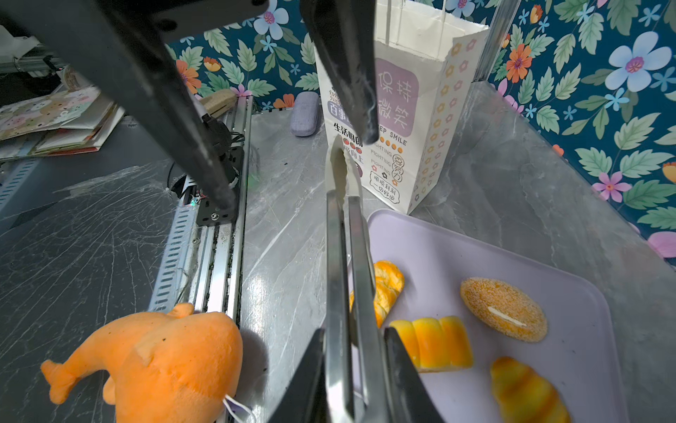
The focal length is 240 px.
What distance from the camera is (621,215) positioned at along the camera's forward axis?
462 mm

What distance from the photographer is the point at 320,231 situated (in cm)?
44.0

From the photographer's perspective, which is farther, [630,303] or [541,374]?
[630,303]

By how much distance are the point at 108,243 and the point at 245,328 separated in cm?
30.5

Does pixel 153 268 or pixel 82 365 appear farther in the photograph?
pixel 153 268

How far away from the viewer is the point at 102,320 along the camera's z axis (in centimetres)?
35.0

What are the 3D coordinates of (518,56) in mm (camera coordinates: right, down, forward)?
(449, -377, 649)

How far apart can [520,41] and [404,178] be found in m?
0.574

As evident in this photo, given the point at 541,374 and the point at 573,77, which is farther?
the point at 573,77

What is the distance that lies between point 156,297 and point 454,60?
51.8 centimetres

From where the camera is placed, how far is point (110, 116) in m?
0.602

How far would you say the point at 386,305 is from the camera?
1.070 ft

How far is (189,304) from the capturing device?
344 millimetres

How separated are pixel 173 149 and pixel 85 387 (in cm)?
44.3

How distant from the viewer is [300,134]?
57.3 cm

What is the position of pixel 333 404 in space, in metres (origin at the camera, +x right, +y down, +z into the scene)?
(-0.006, 0.052, 0.065)

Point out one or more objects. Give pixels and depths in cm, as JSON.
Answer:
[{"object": "paper bag", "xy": [413, 109], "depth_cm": 30.1}, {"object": "tray", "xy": [475, 249], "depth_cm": 41.3}, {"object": "croissant", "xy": [526, 391], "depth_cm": 26.6}, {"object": "bun", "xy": [502, 309], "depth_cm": 31.5}, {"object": "twisted roll", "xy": [387, 282], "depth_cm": 34.5}]

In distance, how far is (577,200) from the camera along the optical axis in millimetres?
475
